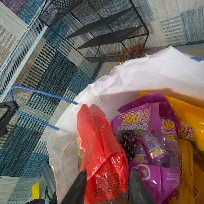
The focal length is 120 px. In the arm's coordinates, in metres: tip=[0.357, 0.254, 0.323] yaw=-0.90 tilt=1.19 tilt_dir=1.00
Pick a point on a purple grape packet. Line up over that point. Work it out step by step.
Purple grape packet: pixel (146, 132)
Where the gripper would land: (155, 186)
Gap right in the image ≈ 0.005 m, after correcting for the viewing angle (in raw pixels, the point is left of the landing spot)
Gap up in the image ≈ 0.066 m
Image right, in the arm's axes = (cos(yaw), sin(yaw)) = (cos(-0.90), sin(-0.90)) = (0.622, -0.783)
Image up, in the arm's axes = (-sin(yaw), cos(yaw)) = (0.783, 0.622)
Move = gap right × image right + gap up × image up = 0.005 × (0.622, -0.783) + 0.066 × (0.783, 0.622) = (0.055, 0.037) m
Goal = tip + move = (0.357, 0.254) + (0.055, 0.037) = (0.412, 0.291) m
Distance to move = √(0.055² + 0.037²) = 0.066 m
Lined up already (within 0.02 m)? 0.066 ≥ 0.02, so no
